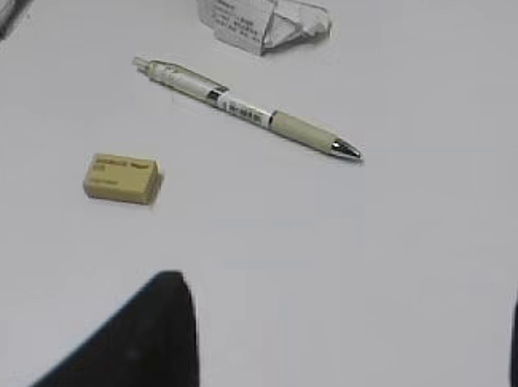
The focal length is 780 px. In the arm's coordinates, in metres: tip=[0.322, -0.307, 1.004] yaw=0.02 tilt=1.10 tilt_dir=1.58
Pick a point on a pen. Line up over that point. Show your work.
Pen: at (168, 74)
Where the gripper would land: below the image
Offset right in the image: about -0.098 m
Offset up in the image: about 0.264 m
Image right, in the arm's axes = (cos(yaw), sin(yaw)) = (cos(0.02), sin(0.02)) = (1.000, 0.020)
Image up, in the arm's axes = (-sin(yaw), cos(yaw)) = (-0.020, 1.000)
Move = offset right * image right + offset up * image up = -0.098 * (1.000, 0.020) + 0.264 * (-0.020, 1.000) = (-0.103, 0.262) m
Goal = tip + move = (0.322, -0.307) + (-0.103, 0.262) = (0.219, -0.045) m
Distance to move = sqrt((-0.103)^2 + 0.262^2) = 0.282 m
Already lined up (within 0.02 m)? 0.282 >= 0.02, so no
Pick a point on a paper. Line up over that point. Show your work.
Paper: at (243, 10)
Where the gripper would land: below the image
Offset right in the image: about -0.057 m
Offset up in the image: about 0.302 m
Image right, in the arm's axes = (cos(yaw), sin(yaw)) = (cos(0.02), sin(0.02)) = (1.000, 0.020)
Image up, in the arm's axes = (-sin(yaw), cos(yaw)) = (-0.020, 1.000)
Move = offset right * image right + offset up * image up = -0.057 * (1.000, 0.020) + 0.302 * (-0.020, 1.000) = (-0.063, 0.301) m
Goal = tip + move = (0.322, -0.307) + (-0.063, 0.301) = (0.259, -0.006) m
Distance to move = sqrt((-0.063)^2 + 0.301^2) = 0.308 m
Already lined up (within 0.02 m)? 0.308 >= 0.02, so no
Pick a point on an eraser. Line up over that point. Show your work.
Eraser: at (115, 177)
Where the gripper would land: below the image
Offset right in the image: about -0.113 m
Offset up in the image: about 0.188 m
Image right, in the arm's axes = (cos(yaw), sin(yaw)) = (cos(0.02), sin(0.02)) = (1.000, 0.020)
Image up, in the arm's axes = (-sin(yaw), cos(yaw)) = (-0.020, 1.000)
Move = offset right * image right + offset up * image up = -0.113 * (1.000, 0.020) + 0.188 * (-0.020, 1.000) = (-0.117, 0.186) m
Goal = tip + move = (0.322, -0.307) + (-0.117, 0.186) = (0.205, -0.121) m
Distance to move = sqrt((-0.117)^2 + 0.186^2) = 0.220 m
Already lined up (within 0.02 m)? 0.220 >= 0.02, so no
